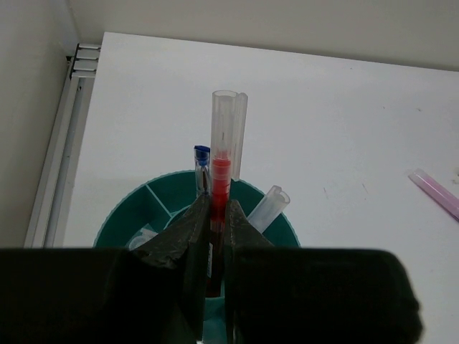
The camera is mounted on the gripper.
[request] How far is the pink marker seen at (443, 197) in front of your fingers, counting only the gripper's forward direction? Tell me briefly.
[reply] About 0.146 m along the axis.
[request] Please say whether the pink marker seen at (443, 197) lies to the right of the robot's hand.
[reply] Yes.
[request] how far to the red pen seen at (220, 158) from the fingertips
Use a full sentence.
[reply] The fingertips are 0.033 m from the red pen seen at (220, 158).
